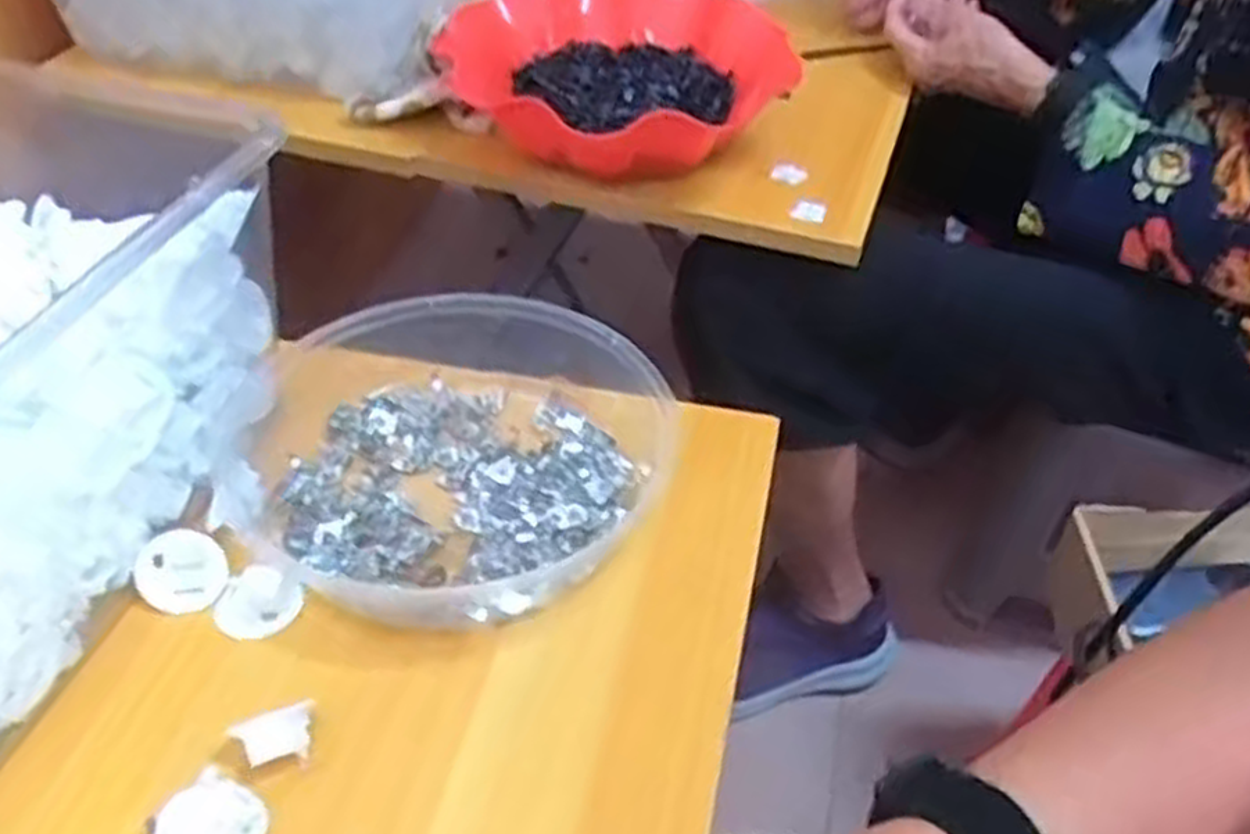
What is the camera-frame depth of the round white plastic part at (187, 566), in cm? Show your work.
Edges: (132, 571), (230, 571)
Physical size across the line of sight: about 3.9 cm
Size in pixels = 230 - 132 = 98 px
Focal length: about 1070 px
Distance from the camera = focal length * physical size / size in pixels = 1070 * 3.9 / 98 = 42.6 cm
